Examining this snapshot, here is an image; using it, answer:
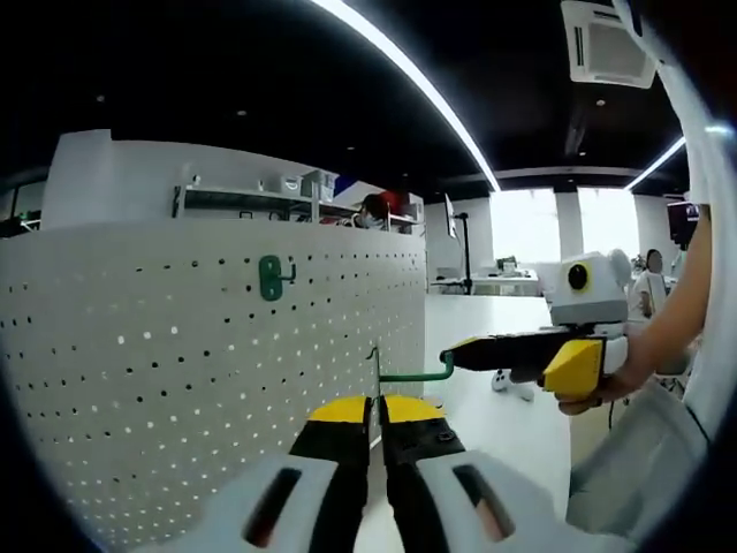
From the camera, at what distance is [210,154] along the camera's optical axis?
2.017m

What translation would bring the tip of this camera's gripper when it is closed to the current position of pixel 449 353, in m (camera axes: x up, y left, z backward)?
(-0.002, -0.060, -0.044)

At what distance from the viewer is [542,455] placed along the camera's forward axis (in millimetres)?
253

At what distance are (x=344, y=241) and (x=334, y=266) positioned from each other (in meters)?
0.038

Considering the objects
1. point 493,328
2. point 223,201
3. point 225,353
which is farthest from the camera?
point 223,201

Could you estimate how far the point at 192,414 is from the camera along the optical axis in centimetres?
15.0

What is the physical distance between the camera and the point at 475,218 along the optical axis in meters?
5.023

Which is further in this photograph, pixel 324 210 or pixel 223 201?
pixel 324 210

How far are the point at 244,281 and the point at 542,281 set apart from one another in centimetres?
578.7

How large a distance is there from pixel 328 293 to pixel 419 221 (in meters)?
4.495

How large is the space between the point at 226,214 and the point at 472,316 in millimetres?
2607

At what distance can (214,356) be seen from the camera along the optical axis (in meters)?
0.176

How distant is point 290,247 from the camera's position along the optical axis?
0.244 meters

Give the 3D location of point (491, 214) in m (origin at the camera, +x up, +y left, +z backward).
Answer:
(1.524, -2.715, -4.944)

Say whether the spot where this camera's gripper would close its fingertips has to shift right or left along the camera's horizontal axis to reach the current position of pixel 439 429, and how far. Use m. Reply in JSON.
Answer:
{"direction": "right", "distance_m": 0.025}

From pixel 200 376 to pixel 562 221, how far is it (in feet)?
20.234

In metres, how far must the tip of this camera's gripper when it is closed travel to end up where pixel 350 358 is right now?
0.208

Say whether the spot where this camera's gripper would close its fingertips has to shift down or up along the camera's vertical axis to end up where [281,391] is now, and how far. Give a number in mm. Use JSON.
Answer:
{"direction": "down", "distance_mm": 68}

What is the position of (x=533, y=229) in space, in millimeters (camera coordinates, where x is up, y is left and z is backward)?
(1169, -3646, -4533)

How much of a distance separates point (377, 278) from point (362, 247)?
0.056 metres

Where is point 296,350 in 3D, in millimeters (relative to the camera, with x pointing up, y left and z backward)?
(-76, 83, -251)

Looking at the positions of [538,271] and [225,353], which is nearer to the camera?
[225,353]

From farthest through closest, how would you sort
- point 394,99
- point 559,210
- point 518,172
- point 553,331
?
point 559,210 → point 518,172 → point 394,99 → point 553,331

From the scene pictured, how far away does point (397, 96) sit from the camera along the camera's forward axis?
2.199 m

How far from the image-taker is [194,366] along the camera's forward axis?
158mm

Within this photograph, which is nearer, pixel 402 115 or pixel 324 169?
pixel 402 115

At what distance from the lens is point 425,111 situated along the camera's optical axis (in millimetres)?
2503
